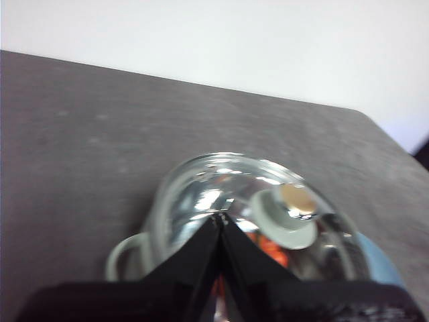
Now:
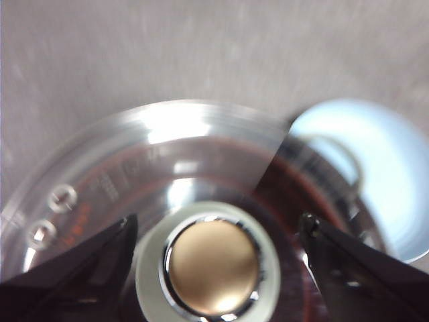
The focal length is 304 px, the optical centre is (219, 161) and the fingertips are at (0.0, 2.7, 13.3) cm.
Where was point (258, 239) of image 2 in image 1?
[316, 201]
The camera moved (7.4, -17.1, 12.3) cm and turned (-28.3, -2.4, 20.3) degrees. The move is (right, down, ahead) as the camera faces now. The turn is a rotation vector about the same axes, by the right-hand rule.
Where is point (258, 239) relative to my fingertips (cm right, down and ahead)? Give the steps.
In image 1: (316, 201)
Lens distortion: small
Without the rotation = (316, 201) rotated by (28.3, 2.4, -20.3) degrees = (320, 4)
Parallax in y = 4 − 239 = -235 px
Pixels from centre = 4 − 161 = -157 px
Depth = (focal length × move down − pixels from centre × move ahead) / parallax = (304 × (-17.1) − (-157) × 12.3) / (-235) = (-5198.4 − (-1931.1)) / (-235) = -3267.3 / (-235) = 13.9 cm
Right of the camera = (x − centre x) × depth / focal length = (258 − 219) × 13.9 / 304 = 1.8 cm
Down from the camera = (y − centre y) × depth / focal length = (239 − 161) × 13.9 / 304 = 3.6 cm
From the fingertips = (right, down, depth) − fingertips = (1.8, 3.6, 13.9) − (0.0, 2.7, 13.3) = (1.8, 0.9, 0.6) cm
Between the fingers? maybe
